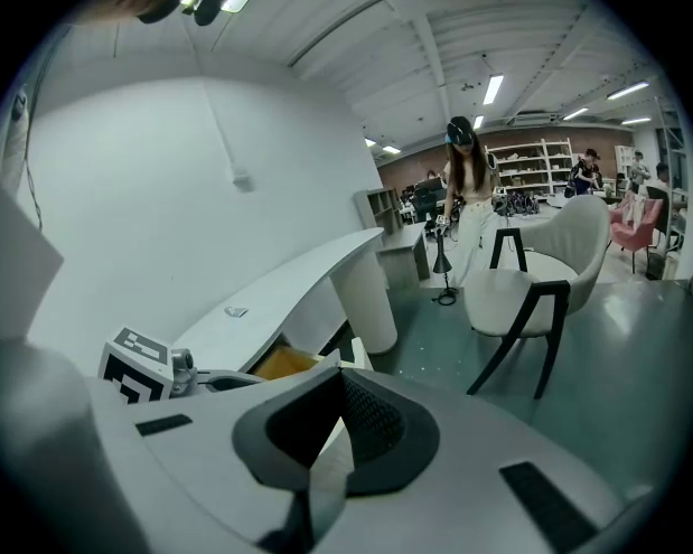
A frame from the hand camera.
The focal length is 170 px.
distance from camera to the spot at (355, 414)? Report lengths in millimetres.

83 millimetres from the camera.

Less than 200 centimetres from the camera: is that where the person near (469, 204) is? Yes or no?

yes

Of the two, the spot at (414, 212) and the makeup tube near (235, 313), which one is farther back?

That would be the spot at (414, 212).

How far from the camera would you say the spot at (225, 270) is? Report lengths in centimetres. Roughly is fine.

73 centimetres or so.

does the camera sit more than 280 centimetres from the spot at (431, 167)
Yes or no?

yes

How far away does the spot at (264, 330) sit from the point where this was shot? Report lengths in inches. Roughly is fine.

About 12 inches.

